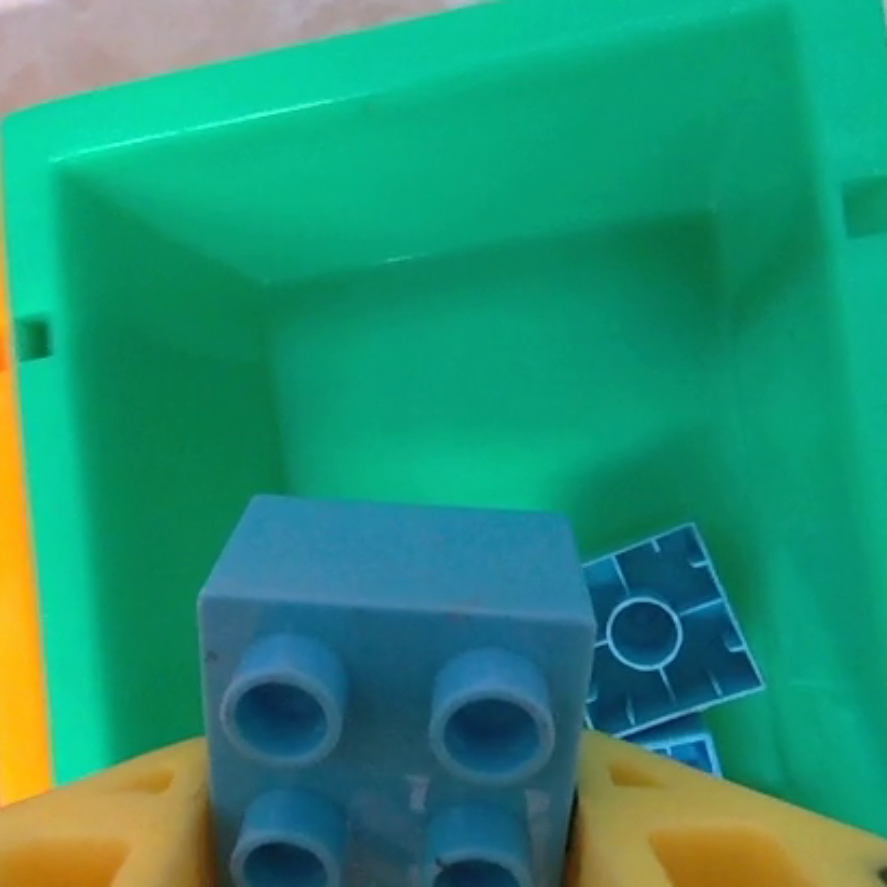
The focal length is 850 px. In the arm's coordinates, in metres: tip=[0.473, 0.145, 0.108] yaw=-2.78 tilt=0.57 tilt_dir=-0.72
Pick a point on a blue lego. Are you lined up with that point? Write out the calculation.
Blue lego: pixel (396, 687)
Spot straight below the gripper: (390, 778)
Error right in the image ≈ 0.008 m
Error up in the image ≈ 0.015 m
Image right, in the arm's axes = (cos(yaw), sin(yaw)) = (cos(-2.78), sin(-2.78)) = (-0.935, -0.354)
Image up, in the arm's axes = (-sin(yaw), cos(yaw)) = (0.354, -0.935)
Move = error right × image right + error up × image up = 0.008 × (-0.935, -0.354) + 0.015 × (0.354, -0.935) = (-0.002, -0.017) m
Goal = tip + move = (0.473, 0.145) + (-0.002, -0.017) = (0.471, 0.128) m
Distance to move = √((-0.002)² + (-0.017)²) = 0.017 m
Lined up (within 0.02 m)? 0.017 < 0.02, so yes
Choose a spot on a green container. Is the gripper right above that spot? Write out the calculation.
Green container: pixel (449, 169)
Spot straight below the gripper: (390, 778)
Error right in the image ≈ -0.002 m
Error up in the image ≈ 0.084 m
Image right, in the arm's axes = (cos(yaw), sin(yaw)) = (cos(-2.78), sin(-2.78)) = (-0.935, -0.354)
Image up, in the arm's axes = (-sin(yaw), cos(yaw)) = (0.354, -0.935)
Move = error right × image right + error up × image up = -0.002 × (-0.935, -0.354) + 0.084 × (0.354, -0.935) = (0.032, -0.078) m
Goal = tip + move = (0.473, 0.145) + (0.032, -0.078) = (0.505, 0.067) m
Distance to move = √(0.032² + (-0.078)²) = 0.084 m
Lined up (within 0.02 m)? 0.084 ≥ 0.02, so no
